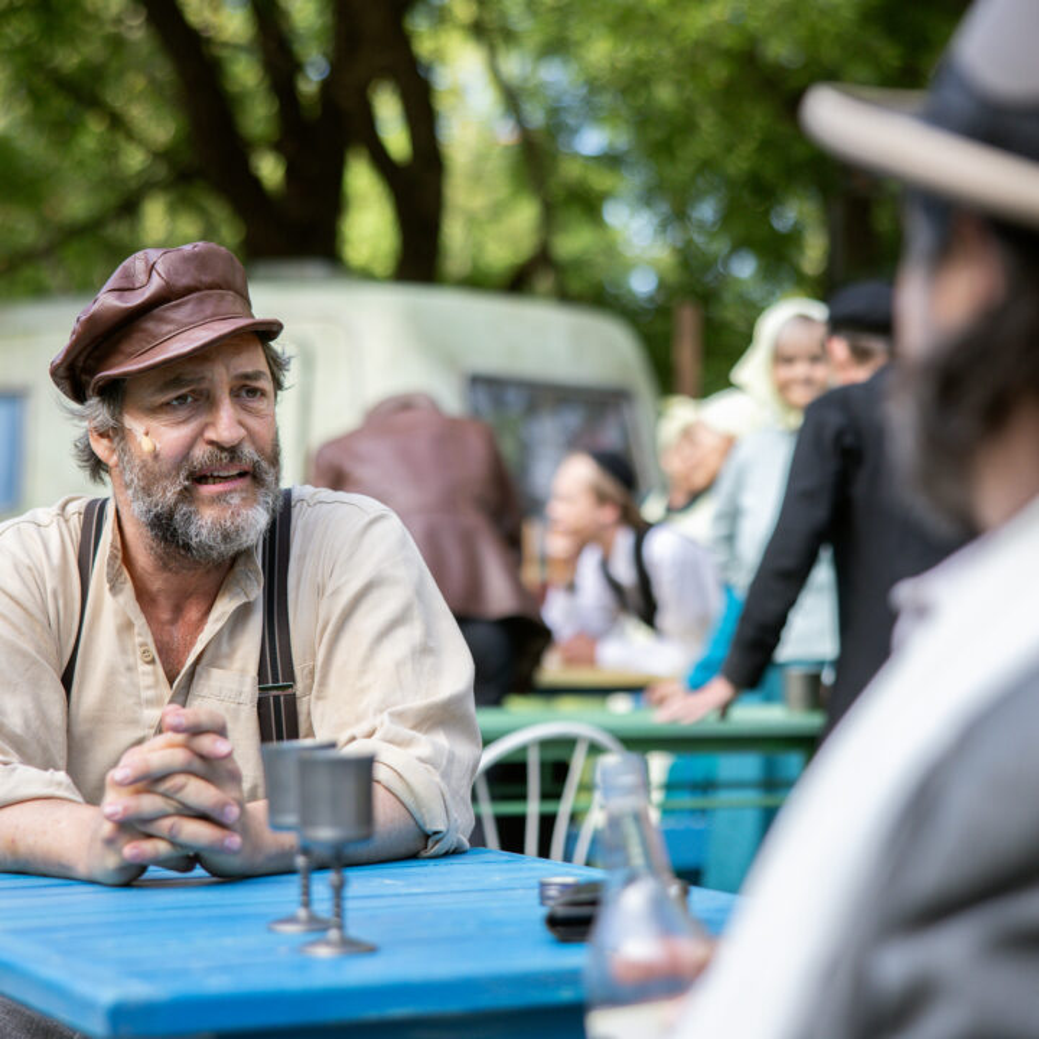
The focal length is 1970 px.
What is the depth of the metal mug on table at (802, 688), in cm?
564.1
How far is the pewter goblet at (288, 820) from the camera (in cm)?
210.2
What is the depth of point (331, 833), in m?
1.979
